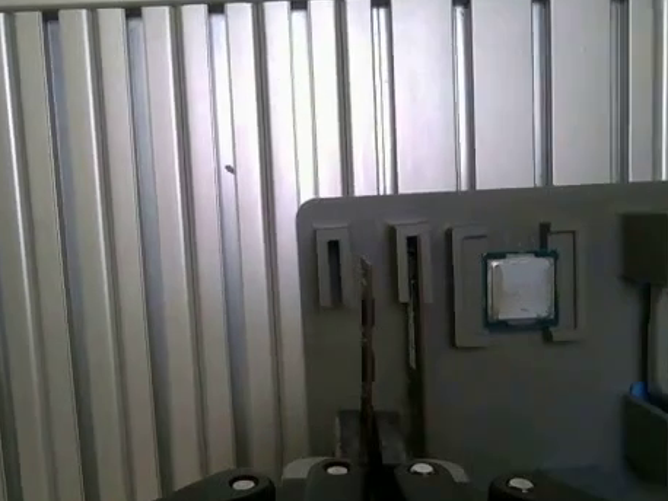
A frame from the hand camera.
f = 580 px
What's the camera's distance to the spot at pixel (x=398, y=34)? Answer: Approximately 28.1 cm.
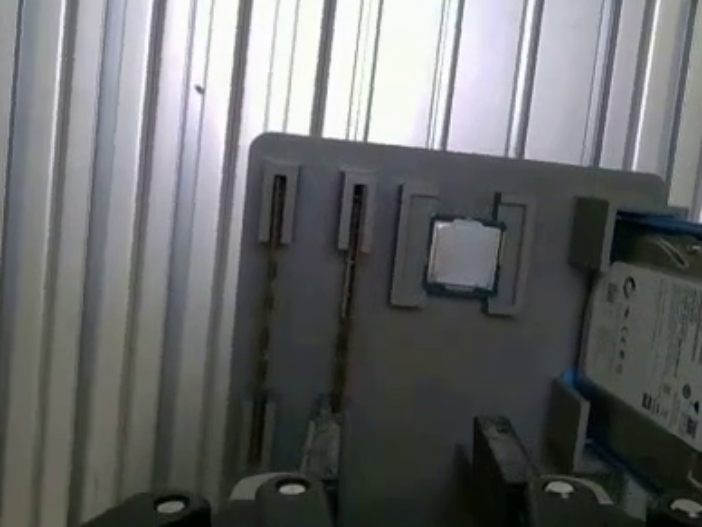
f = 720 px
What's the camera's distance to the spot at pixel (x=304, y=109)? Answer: Approximately 34.2 cm.
